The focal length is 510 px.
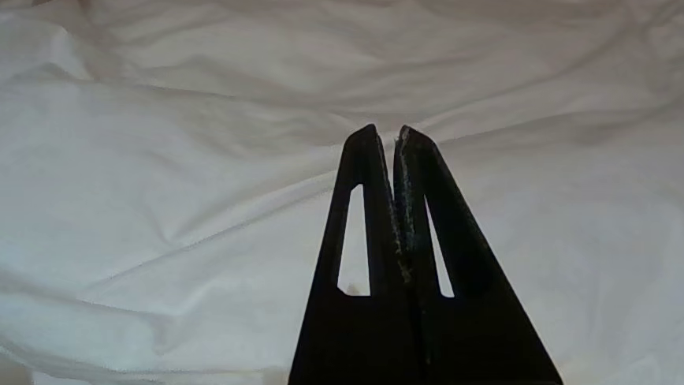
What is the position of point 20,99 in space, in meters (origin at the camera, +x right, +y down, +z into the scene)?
(-0.241, -0.070, 0.379)

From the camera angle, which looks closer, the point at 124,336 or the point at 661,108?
the point at 124,336

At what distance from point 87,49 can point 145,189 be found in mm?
188

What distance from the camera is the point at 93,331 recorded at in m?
0.337

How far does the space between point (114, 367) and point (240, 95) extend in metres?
0.255

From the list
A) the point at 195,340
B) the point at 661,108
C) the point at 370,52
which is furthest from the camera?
the point at 370,52

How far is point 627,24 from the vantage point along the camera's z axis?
1.897 ft

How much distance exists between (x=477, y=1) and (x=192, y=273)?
1.553 feet

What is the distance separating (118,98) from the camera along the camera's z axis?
0.390 m

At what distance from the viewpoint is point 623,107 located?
0.474 metres

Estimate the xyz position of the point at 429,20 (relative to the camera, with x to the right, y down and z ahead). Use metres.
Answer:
(0.099, -0.195, 0.562)

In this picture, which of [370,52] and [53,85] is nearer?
[53,85]

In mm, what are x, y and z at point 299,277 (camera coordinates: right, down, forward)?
(-29, 55, 340)

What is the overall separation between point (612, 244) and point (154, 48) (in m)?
0.456

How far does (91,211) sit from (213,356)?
5.15 inches

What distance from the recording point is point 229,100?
0.421 m

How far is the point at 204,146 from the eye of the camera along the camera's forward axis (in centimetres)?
38.3

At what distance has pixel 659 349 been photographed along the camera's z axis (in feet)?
1.169

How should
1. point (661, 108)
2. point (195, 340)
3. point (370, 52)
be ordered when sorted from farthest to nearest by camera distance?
1. point (370, 52)
2. point (661, 108)
3. point (195, 340)

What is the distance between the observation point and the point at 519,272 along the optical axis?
34.0 cm

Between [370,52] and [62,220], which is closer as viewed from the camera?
[62,220]

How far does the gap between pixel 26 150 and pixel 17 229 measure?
5.8 cm

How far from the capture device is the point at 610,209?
36.1 cm
